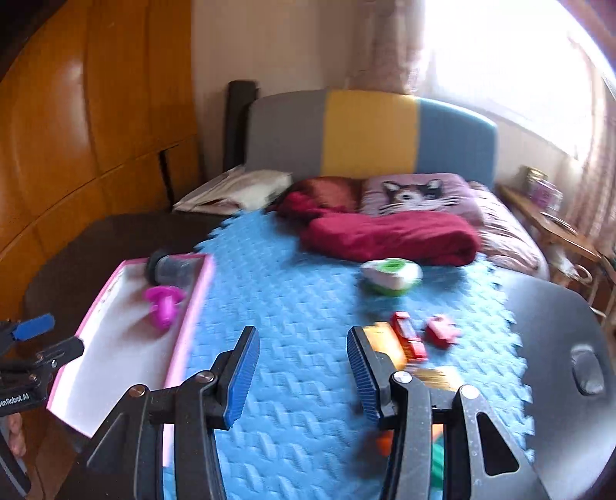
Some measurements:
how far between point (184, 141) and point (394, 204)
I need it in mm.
~1241 mm.
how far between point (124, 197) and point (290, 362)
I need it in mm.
~1143 mm.
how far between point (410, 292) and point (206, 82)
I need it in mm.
~1565 mm.
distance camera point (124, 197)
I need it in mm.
~863 mm.
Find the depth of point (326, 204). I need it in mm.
~604 mm.
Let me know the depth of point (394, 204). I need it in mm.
~672 mm.
